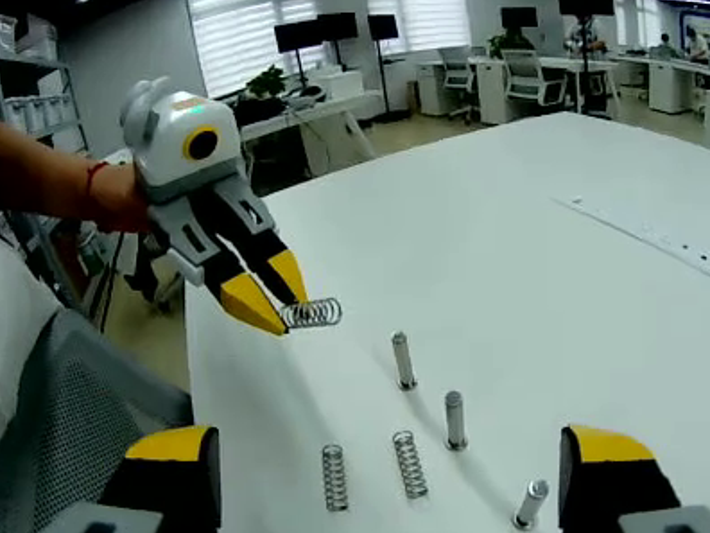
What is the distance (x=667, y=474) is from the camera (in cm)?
16.9

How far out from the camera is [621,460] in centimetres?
7.4

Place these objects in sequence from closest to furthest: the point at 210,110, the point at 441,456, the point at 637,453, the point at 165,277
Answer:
the point at 637,453 → the point at 210,110 → the point at 441,456 → the point at 165,277

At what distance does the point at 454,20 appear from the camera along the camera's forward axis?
4.57 m

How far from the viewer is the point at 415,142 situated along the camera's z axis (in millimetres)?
3751

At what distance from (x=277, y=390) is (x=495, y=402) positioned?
20.0 cm

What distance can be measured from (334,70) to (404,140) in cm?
160.6

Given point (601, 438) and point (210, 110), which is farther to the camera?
point (210, 110)

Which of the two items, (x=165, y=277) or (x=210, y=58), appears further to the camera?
(x=210, y=58)

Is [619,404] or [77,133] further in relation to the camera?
[77,133]

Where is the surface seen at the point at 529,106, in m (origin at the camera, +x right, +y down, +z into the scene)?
(1.861, -1.732, 3.505)

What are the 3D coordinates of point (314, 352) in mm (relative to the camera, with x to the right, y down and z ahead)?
(-42, 88, 379)

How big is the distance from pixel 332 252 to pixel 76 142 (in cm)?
336.3

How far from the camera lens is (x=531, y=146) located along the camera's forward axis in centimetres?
79.8

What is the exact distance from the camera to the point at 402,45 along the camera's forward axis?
14.921 ft

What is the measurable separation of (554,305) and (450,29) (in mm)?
5625

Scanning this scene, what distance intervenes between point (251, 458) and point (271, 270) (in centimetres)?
16.3

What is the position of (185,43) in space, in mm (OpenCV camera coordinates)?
(-2107, -2623, 3641)

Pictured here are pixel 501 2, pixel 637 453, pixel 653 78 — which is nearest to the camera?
pixel 637 453

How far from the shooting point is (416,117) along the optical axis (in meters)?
4.91

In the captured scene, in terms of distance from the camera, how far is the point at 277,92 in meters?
2.94

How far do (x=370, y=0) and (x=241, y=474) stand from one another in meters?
5.34

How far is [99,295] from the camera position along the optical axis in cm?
220.3
